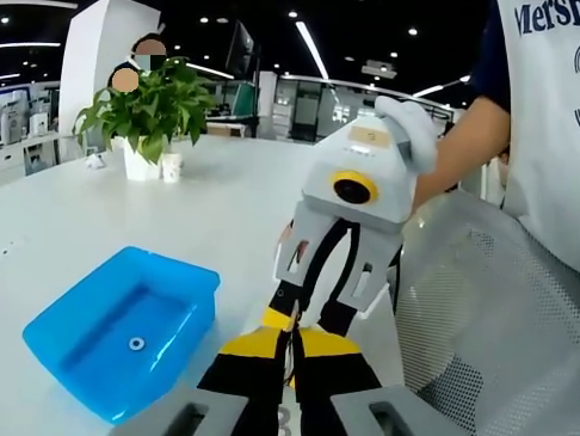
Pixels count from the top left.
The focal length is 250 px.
distance camera the spot at pixel (119, 268)
Use centimeters. Answer: ~22.3 cm
How far into the scene is the spot at pixel (240, 85), counting from the camera in centimeters? Answer: ~160.3 cm
Quick one: depth of the spot at pixel (314, 350) in centimeters? Answer: ~8.8 cm
Would you say the spot at pixel (372, 315) lies more than 17 cm from where the camera is? Answer: Yes
If I drew a straight line from the spot at pixel (395, 284) to the spot at pixel (456, 207), how long would it be in centimeters? Answer: ~13.4 cm
camera to the spot at pixel (395, 284) distance pls
Use centimeters. Answer: ~31.6 cm
What's the distance to the spot at pixel (456, 207) from the camera position in centimeters? Answer: ~28.2 cm
How far into the scene is the spot at pixel (440, 166), counting from the camera in centimeters? Answer: ~21.5 cm
